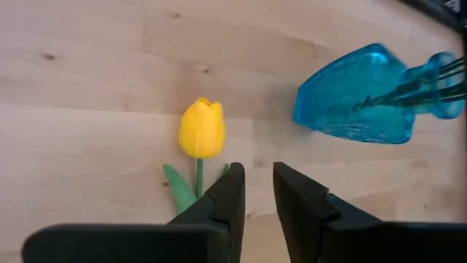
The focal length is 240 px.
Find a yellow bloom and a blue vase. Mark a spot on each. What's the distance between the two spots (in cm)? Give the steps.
Yellow bloom: pixel (201, 134), depth ≈ 18.1 cm
Blue vase: pixel (341, 109), depth ≈ 19.6 cm
Offset across the image ≈ 11.5 cm
Depth offset = 19.6 - 18.1 = 1.5 cm
Distance = sqrt(offset across the image^2 + depth offset^2) = sqrt(11.5^2 + 1.5^2) = 11.6 cm
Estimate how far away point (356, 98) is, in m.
0.184
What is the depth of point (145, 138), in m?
0.187
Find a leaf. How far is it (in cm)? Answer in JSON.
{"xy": [185, 199], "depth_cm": 19.8}
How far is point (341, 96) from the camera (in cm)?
19.5
